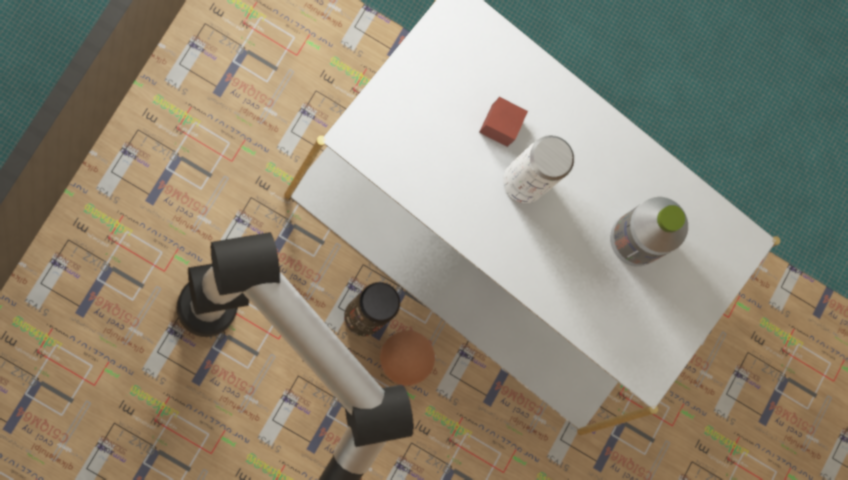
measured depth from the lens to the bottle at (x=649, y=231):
2.16 m
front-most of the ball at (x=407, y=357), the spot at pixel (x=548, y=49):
The ball at (x=407, y=357)
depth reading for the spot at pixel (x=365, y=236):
2.52 m
